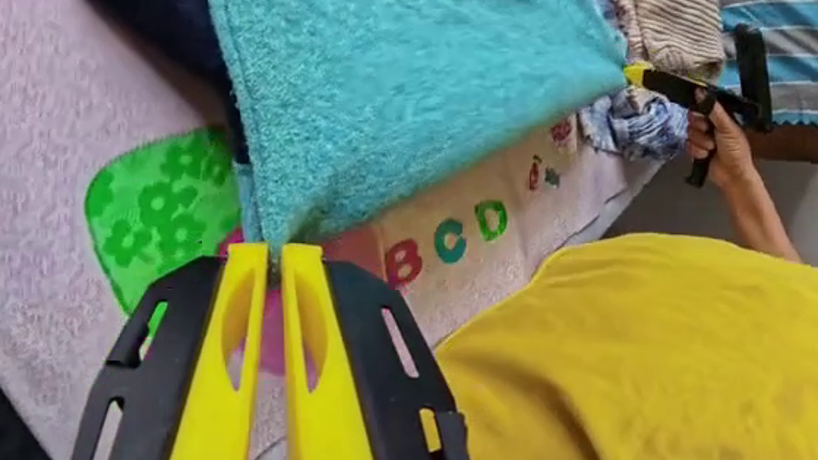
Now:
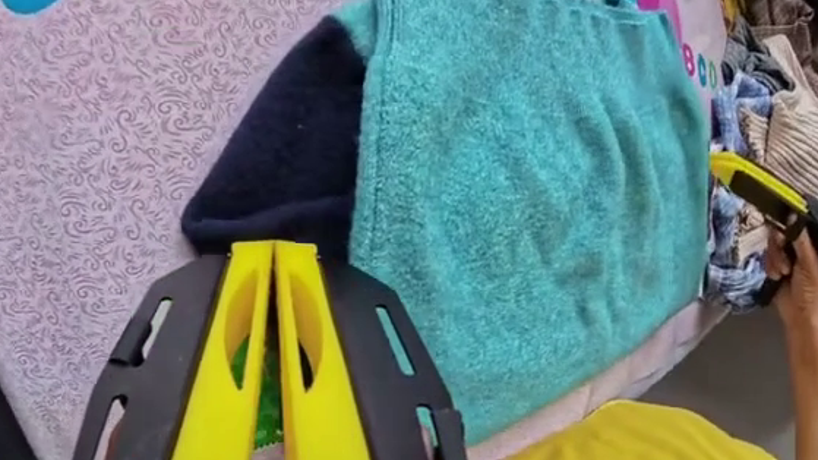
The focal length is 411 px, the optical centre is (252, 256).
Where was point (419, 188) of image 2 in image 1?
[258, 45]
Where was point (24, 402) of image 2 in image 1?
out of view
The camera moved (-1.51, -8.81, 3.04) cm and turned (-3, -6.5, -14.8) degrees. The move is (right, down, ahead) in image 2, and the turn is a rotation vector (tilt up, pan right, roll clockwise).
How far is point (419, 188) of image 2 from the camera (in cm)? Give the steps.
In image 1: (258, 45)
Lens distortion: too large to triangulate
Depth ≈ 16.8 cm
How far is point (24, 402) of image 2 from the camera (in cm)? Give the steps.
In image 1: out of view, so can't triangulate
Depth ≈ 19.9 cm
